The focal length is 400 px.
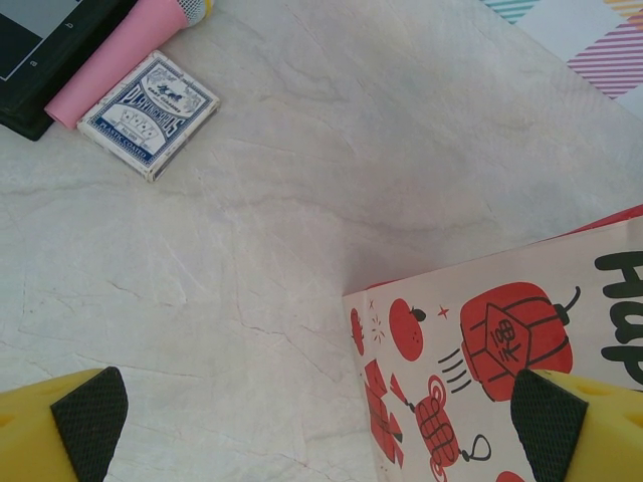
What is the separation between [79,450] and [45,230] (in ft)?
0.857

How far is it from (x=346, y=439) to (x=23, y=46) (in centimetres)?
37.6

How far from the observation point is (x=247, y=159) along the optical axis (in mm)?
347

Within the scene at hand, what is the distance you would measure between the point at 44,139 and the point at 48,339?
0.150m

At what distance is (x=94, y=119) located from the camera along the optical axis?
0.294 m

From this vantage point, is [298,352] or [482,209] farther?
[482,209]

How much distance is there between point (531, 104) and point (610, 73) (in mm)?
125

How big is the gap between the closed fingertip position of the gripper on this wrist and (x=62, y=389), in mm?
54

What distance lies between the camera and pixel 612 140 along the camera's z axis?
0.512m

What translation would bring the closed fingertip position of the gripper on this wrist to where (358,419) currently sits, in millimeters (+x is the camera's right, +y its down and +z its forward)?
(35, 114, 237)

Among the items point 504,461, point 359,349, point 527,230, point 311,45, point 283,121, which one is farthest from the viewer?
point 527,230

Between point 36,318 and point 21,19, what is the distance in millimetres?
208

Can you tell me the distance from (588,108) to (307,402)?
50.9 centimetres

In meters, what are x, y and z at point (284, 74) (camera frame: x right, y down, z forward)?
(-0.030, -0.160, 0.376)

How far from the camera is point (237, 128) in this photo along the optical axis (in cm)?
35.0

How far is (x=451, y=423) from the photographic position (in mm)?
205

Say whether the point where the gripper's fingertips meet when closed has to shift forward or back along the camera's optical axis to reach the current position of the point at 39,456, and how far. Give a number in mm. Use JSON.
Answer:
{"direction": "back", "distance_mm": 26}

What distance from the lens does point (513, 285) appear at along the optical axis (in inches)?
6.25

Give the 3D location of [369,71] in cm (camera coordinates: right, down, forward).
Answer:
(5.6, -17.8, 40.9)

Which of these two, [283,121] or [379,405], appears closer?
[379,405]

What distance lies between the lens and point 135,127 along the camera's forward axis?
0.302 meters

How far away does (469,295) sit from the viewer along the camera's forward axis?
0.606 feet

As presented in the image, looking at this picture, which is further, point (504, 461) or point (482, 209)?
point (482, 209)

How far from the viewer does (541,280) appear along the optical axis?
147 millimetres

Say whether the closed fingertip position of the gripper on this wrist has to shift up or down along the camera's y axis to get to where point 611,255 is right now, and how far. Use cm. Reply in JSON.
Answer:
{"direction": "up", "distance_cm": 3.1}

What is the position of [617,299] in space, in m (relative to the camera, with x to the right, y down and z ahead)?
(0.095, 0.018, 0.123)

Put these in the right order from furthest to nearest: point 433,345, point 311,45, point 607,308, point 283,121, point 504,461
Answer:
point 311,45 → point 283,121 → point 433,345 → point 504,461 → point 607,308
